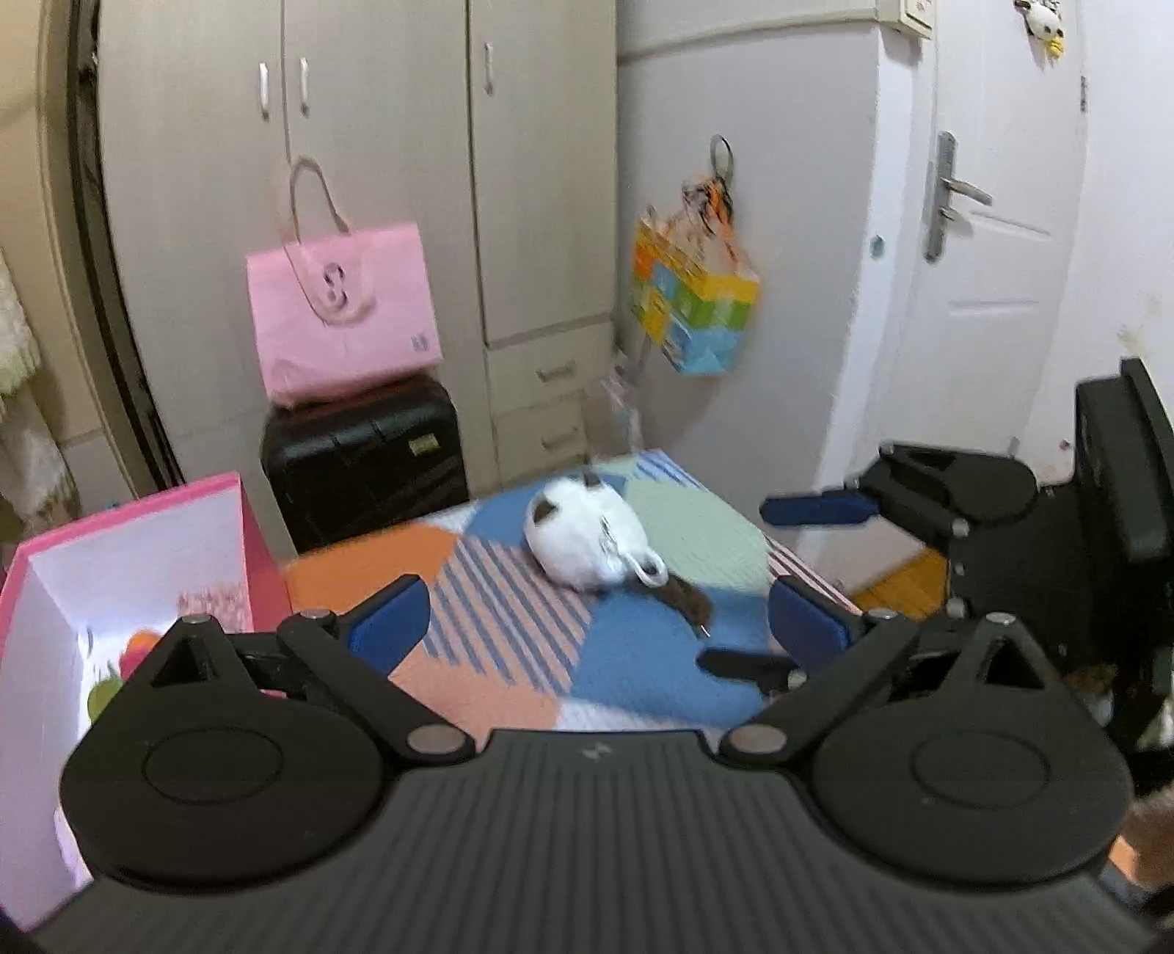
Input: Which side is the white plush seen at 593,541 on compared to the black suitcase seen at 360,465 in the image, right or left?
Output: Right.
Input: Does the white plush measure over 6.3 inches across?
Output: No.
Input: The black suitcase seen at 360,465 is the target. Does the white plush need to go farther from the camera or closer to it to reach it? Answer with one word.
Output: Farther.
